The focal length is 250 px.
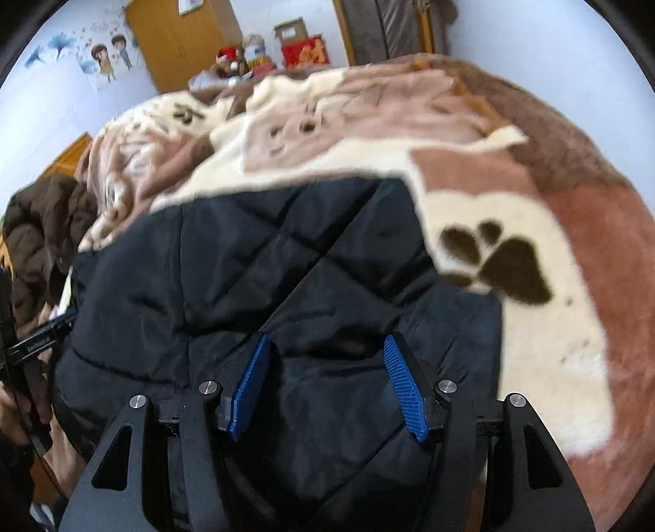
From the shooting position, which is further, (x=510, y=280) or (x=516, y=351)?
(x=510, y=280)

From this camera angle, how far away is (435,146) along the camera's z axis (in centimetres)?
30.6

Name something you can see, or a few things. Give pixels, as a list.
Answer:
- wardrobe (176, 41)
- black jacket (262, 278)

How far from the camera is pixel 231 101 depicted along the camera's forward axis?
2.187 ft

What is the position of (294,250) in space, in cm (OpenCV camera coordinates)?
(-1.9, -1.5, 15.3)

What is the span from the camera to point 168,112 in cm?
53.3

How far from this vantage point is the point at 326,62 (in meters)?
1.756

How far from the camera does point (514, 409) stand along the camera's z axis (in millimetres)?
56

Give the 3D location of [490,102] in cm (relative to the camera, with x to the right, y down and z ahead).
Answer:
(31.6, -33.1, 32.2)

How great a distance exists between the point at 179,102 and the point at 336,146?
63.4 cm

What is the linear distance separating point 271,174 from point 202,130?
437 mm

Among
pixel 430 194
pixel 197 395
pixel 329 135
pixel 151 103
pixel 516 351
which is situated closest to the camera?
pixel 197 395

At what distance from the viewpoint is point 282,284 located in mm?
151

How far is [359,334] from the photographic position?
5.53 inches

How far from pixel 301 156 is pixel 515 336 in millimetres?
391

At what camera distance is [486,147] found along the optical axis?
273mm

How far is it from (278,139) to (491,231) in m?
0.428

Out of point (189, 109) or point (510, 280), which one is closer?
point (510, 280)
